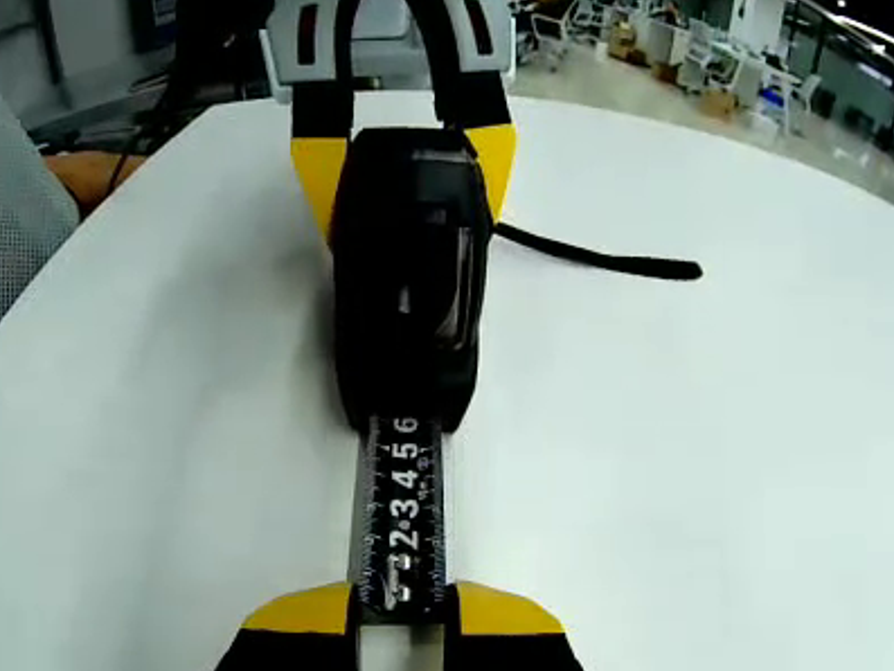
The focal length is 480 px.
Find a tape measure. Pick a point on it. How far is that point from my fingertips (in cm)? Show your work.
Where the fingertips would meet: at (419, 567), depth ≈ 12.5 cm
Tape measure: at (401, 555), depth ≈ 12.1 cm
Forward = object depth − fingertip depth = 12.1 − 12.5 = -0.4 cm
Right of the fingertips ≈ -0.5 cm
Down from the fingertips ≈ -0.6 cm
Total distance = √(forward² + right² + down²) = √((-0.4)² + (-0.5)² + (-0.6)²) = 0.9 cm
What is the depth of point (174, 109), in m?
0.894
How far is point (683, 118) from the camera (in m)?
2.821
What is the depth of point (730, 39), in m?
3.159
